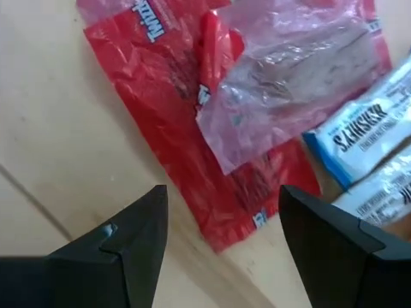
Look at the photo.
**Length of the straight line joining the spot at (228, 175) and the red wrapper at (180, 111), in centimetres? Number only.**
3.4

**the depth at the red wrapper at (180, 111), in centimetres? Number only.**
11.5

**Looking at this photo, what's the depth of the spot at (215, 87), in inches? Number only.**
4.4

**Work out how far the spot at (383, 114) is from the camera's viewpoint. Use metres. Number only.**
0.131

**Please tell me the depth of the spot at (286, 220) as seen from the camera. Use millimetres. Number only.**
100

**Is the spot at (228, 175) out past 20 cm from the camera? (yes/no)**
No

